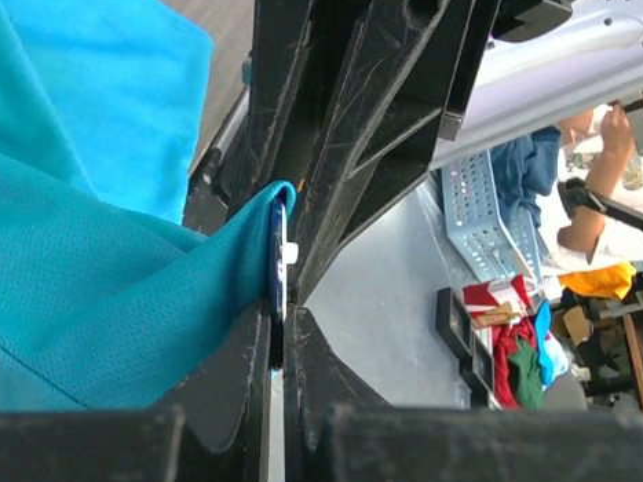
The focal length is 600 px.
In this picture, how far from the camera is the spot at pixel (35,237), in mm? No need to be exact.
Roughly 156 mm from the viewpoint.
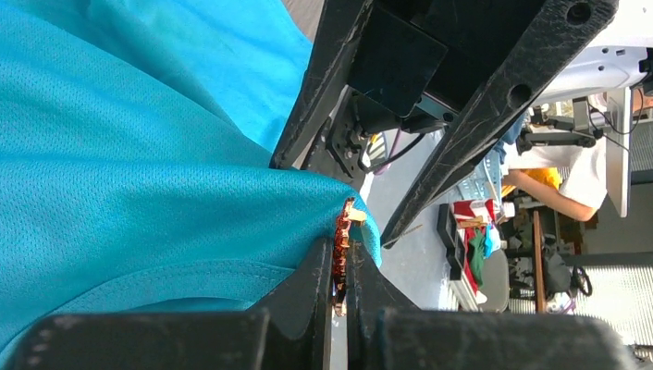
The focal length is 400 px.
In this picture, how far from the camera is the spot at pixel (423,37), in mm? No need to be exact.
Roughly 183 mm from the viewpoint.
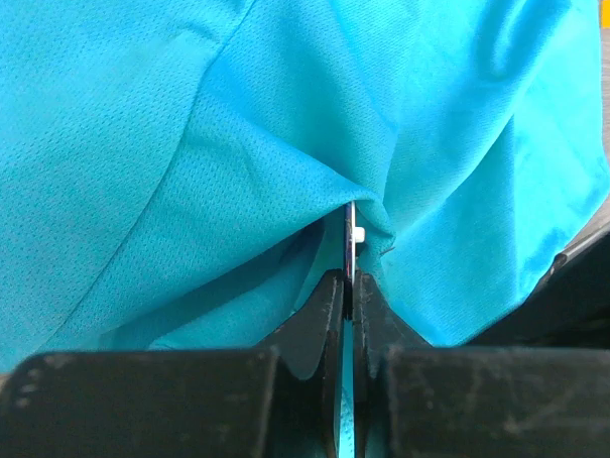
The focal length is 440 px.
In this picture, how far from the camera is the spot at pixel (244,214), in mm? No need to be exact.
Roughly 143 mm from the viewpoint.
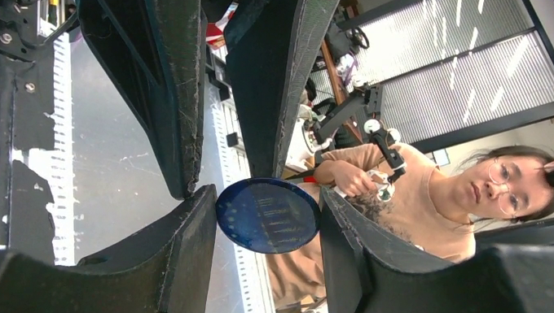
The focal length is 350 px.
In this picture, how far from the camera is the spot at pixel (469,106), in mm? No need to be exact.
Roughly 3562 mm from the viewpoint.
